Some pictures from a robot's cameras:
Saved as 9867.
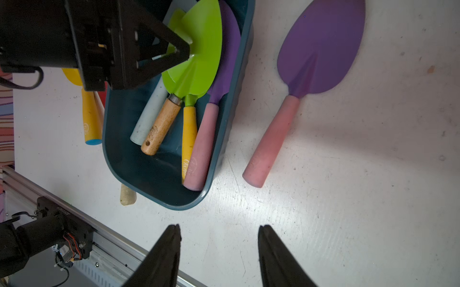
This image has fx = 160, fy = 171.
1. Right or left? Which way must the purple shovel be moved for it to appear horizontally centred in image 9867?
left
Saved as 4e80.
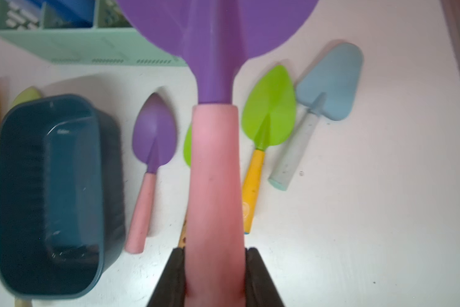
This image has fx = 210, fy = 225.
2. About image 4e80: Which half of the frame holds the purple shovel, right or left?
left
